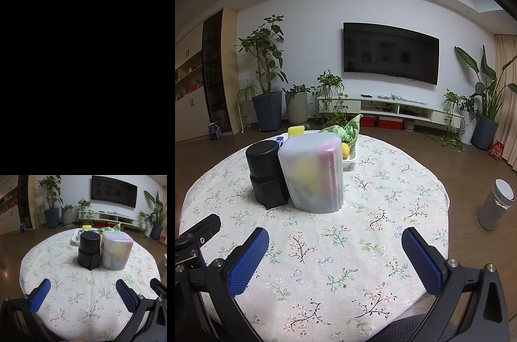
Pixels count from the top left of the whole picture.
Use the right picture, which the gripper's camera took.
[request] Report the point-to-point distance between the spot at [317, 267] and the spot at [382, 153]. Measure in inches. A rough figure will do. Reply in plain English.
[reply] About 15 inches apart.
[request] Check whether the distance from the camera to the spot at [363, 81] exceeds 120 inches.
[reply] no
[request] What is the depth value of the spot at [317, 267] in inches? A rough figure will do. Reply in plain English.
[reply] Close to 8 inches.
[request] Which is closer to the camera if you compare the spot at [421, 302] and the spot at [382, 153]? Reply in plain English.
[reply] The nearer one is the spot at [421, 302].
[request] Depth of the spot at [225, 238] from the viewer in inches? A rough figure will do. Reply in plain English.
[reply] 8 inches or so.
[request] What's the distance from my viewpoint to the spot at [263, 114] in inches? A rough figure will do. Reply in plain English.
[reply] The depth is 72 inches.
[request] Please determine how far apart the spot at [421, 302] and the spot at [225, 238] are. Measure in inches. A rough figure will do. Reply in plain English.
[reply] My estimate is 14 inches.
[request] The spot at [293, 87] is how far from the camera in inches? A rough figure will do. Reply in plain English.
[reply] Close to 74 inches.
